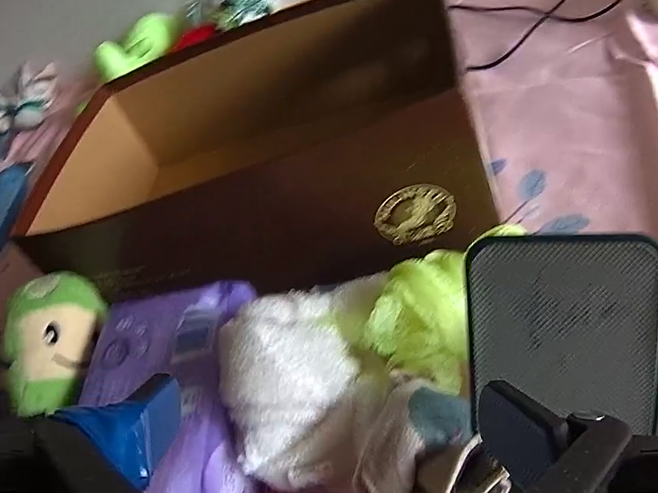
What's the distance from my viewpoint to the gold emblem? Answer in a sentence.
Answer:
The depth of the gold emblem is 297mm.
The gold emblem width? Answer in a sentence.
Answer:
The gold emblem is roughly 43mm across.
